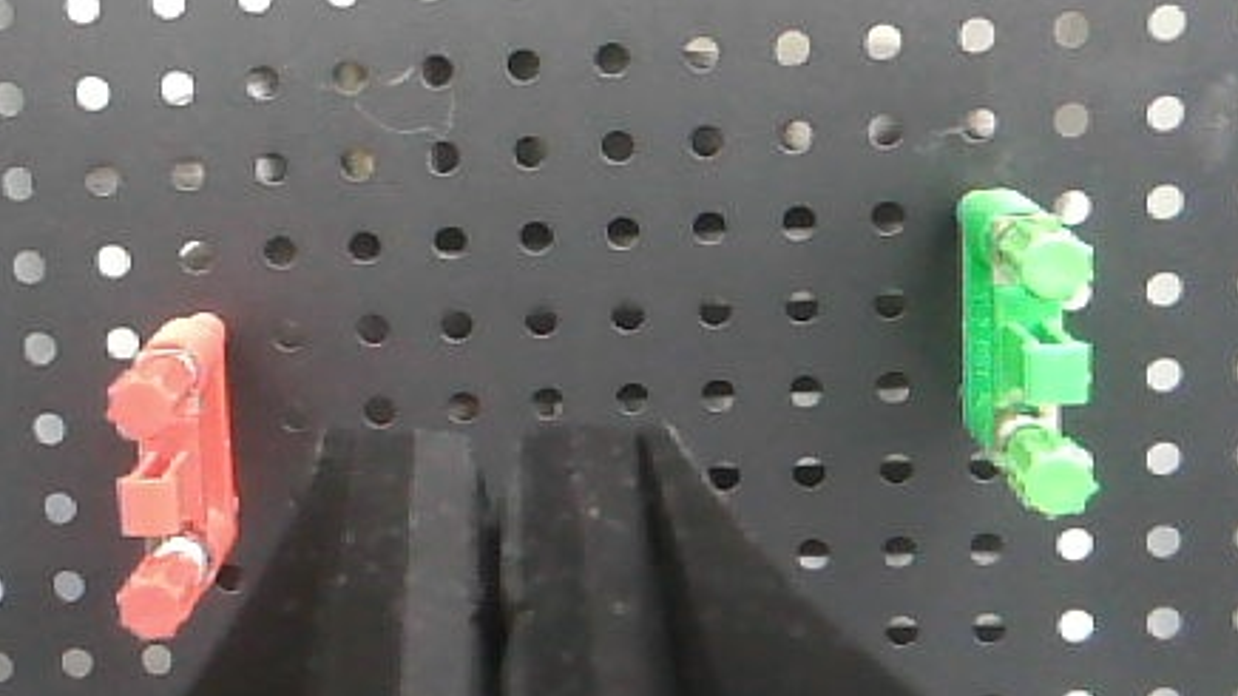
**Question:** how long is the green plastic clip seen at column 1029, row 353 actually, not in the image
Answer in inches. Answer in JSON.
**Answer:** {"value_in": 2.1}

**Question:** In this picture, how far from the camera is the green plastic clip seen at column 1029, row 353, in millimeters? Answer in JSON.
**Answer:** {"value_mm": 231}

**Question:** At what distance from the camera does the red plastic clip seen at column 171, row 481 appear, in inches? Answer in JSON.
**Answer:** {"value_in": 9.3}

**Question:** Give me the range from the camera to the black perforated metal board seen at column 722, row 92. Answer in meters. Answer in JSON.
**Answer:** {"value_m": 0.257}

